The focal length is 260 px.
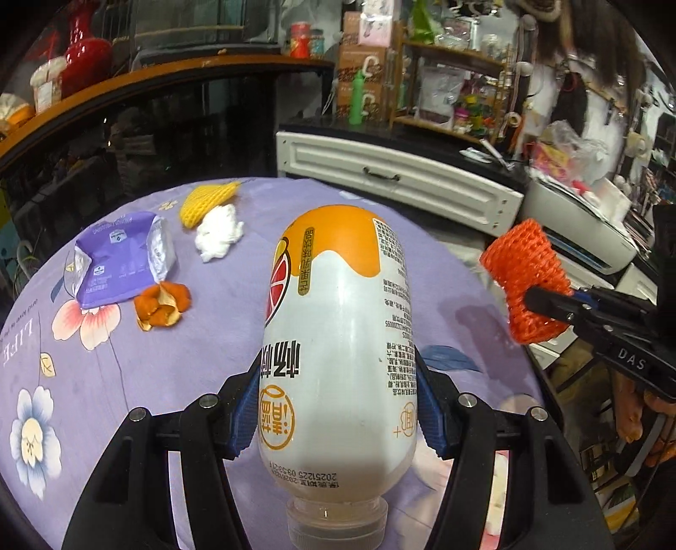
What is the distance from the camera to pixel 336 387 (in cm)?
6.7

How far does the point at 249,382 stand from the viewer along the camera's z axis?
0.083 m

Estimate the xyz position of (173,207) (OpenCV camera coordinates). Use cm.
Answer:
(-27.5, -12.5, 35.2)

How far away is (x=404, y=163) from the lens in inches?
24.87

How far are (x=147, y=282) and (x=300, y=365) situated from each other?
24.0 centimetres

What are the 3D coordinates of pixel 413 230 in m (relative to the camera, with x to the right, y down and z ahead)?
(0.098, -0.069, 0.328)

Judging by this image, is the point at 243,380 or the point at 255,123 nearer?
the point at 243,380

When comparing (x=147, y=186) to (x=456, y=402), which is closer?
(x=456, y=402)

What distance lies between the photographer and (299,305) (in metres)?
0.081

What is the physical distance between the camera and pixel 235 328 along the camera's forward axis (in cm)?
20.4

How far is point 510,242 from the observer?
0.154 m

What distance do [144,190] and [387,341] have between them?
193.1 centimetres

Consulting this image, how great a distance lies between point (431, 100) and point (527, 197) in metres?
0.433

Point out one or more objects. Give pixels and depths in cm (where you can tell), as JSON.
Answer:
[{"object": "yellow foam net", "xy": [207, 201]}, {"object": "white crumpled tissue", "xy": [220, 233], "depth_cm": 26.9}, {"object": "red vase", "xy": [85, 50]}, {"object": "purple flowered tablecloth", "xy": [168, 360], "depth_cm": 17.3}, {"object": "purple snack bag", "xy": [123, 258], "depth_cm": 22.3}, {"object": "dark glass counter", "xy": [148, 126]}]

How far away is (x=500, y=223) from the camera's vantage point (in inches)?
23.19

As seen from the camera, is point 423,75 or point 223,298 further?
point 423,75

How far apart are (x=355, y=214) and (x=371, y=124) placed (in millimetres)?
836

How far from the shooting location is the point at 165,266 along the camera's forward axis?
0.218 m
